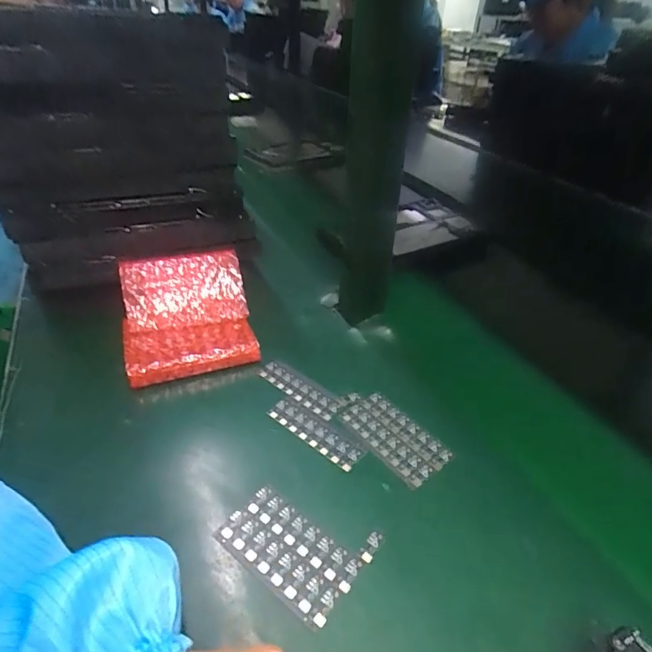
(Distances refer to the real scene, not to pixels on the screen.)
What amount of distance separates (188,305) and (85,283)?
0.386ft

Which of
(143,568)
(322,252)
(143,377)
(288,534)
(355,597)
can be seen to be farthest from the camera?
(322,252)

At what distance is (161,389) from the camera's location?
42.7 cm

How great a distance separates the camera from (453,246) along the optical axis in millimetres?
704

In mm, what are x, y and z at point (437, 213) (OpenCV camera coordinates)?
(191, -192, 762)

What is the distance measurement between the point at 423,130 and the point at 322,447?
1309 mm

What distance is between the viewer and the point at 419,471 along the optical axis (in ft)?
1.176

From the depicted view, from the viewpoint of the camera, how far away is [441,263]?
0.738 m

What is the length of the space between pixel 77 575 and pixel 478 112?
6.071ft

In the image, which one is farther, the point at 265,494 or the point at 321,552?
the point at 265,494

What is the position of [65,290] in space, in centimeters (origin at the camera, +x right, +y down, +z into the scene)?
(-27.9, -3.8, 47.8)

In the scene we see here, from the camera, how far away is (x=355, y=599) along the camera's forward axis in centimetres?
28.1

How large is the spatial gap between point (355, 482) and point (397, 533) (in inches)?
1.98

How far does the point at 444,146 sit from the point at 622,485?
129.2 centimetres

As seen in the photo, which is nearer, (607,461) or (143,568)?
(143,568)

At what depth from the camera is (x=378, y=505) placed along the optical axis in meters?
0.334

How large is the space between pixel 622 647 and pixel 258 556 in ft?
0.701

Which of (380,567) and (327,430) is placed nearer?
(380,567)

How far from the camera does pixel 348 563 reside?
29.8cm

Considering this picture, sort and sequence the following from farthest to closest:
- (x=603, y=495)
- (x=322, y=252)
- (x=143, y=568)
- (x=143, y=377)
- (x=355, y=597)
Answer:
(x=322, y=252) > (x=143, y=377) > (x=603, y=495) > (x=355, y=597) > (x=143, y=568)

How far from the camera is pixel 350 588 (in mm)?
286

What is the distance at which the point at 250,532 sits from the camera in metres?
0.312

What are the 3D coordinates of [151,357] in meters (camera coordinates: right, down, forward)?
(-0.169, 0.030, 0.433)
